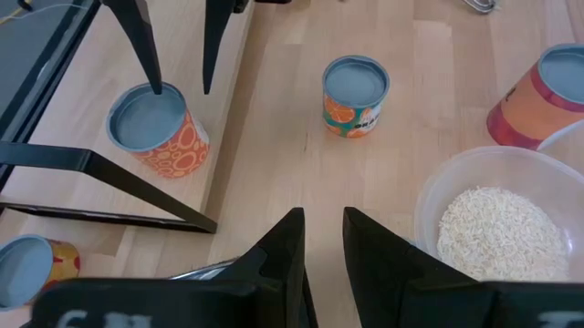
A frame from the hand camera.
Q: My fingers vs the orange-sided can seen at (x=538, y=112): how far apart, left to right?
a) left: 20.3cm b) right: 20.3cm
A: b
Q: Forward gap along the tool axis between gripper tips and the bowl seen at (x=514, y=169)?
a) 25.2cm b) 15.2cm c) 9.2cm
A: b
Q: How far must the jaws travel forward to reach the level of the orange-sided can seen at (x=538, y=112)?
a) 16.1cm b) 40.8cm c) 25.6cm
A: a
Q: is the bowl seen at (x=514, y=169) more right than the gripper fingers
a) No b) Yes
A: b
